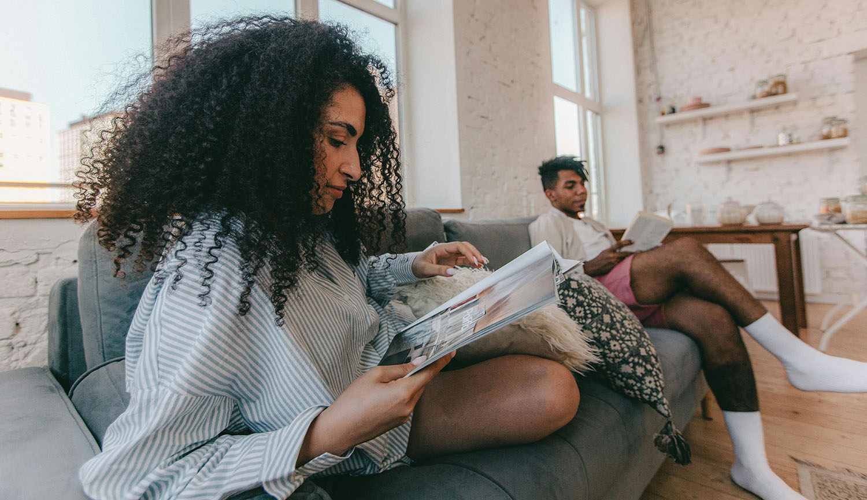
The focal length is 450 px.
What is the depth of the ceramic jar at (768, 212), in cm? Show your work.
Edges: (753, 213), (784, 213)
Physical span ≈ 19.8 cm
Span in pixels = 784 - 753 = 31 px
Distance = focal length × physical span / span in pixels = 450 × 19.8 / 31 = 287.4 cm
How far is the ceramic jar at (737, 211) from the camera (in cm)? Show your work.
Edges: (718, 208), (753, 208)
Physical span ≈ 22.7 cm
Span in pixels = 753 - 718 = 35 px
Distance = focal length × physical span / span in pixels = 450 × 22.7 / 35 = 291.9 cm
